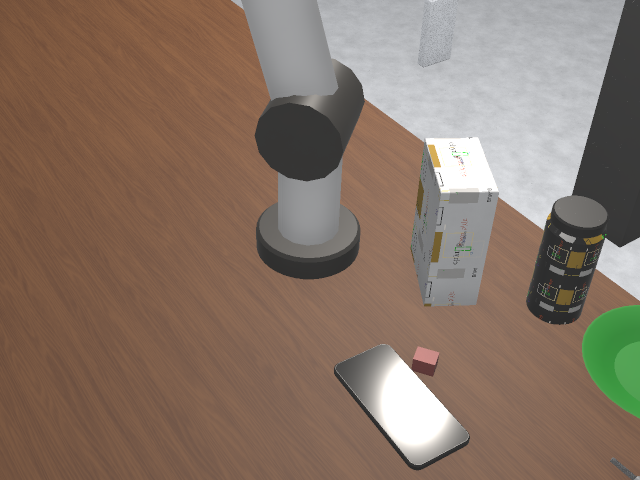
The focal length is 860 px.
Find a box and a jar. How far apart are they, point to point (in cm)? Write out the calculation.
Box: at (452, 220), depth ≈ 93.3 cm
Jar: at (567, 259), depth ≈ 93.0 cm
Gap in the image plane ≈ 13.1 cm
Depth gap = 93.3 - 93.0 = 0.3 cm
Total distance = √(gap in the image plane² + depth gap²) = √(13.1² + 0.3²) = 13.1 cm
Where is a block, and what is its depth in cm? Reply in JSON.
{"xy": [425, 361], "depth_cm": 92.5}
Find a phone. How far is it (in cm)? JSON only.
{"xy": [401, 406], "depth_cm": 89.0}
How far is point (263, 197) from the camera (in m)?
1.170
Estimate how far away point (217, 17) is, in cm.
158.5
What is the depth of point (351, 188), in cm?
119.2
